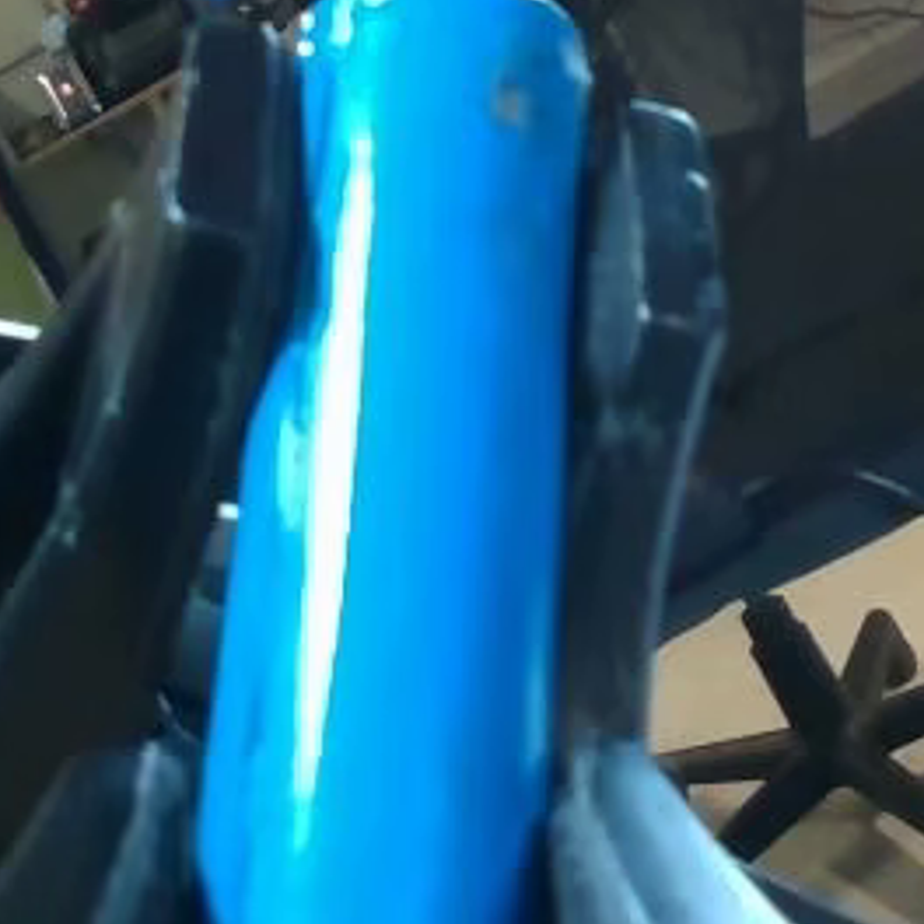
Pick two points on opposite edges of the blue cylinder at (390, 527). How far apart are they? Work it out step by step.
Actual size ~ 1.7 cm
Edge pixels: (238, 515), (562, 542)
Size in pixels = sqrt((562 - 238)**2 + (542 - 515)**2) = 325 px
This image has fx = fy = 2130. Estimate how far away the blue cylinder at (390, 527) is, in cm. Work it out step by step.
Depth = focal length * actual size / size in pixels = 2130 * 1.7 / 325 = 11.1 cm
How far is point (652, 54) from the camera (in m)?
2.415
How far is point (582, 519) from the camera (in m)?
0.117
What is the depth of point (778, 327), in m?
1.323
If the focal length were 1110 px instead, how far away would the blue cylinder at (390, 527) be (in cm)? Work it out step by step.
Depth = focal length * actual size / size in pixels = 1110 * 1.7 / 325 = 5.8 cm
